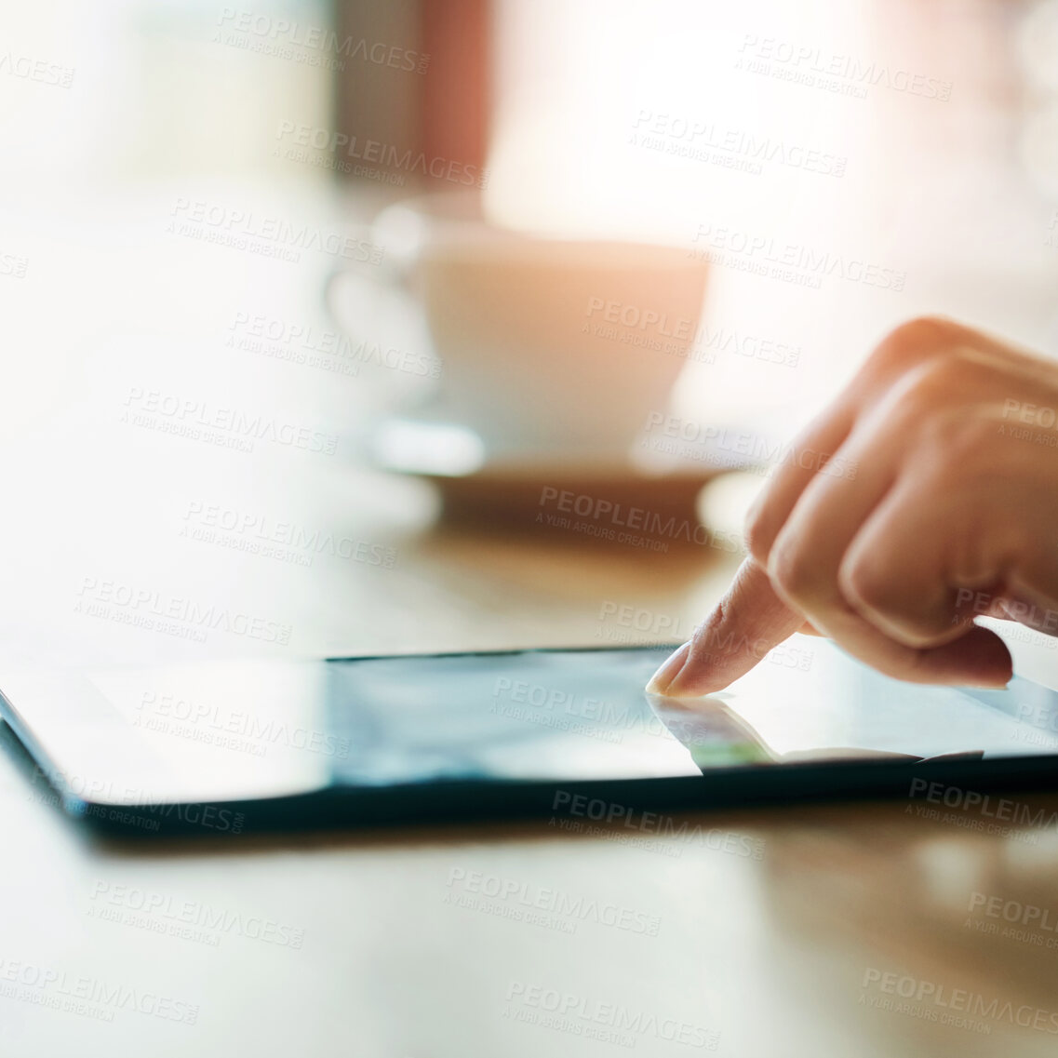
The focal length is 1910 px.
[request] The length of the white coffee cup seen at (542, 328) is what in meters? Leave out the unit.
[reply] 0.107
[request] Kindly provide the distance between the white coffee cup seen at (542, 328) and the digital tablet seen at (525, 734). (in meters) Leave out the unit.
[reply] 0.266
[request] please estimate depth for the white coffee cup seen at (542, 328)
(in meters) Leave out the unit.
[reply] 0.578
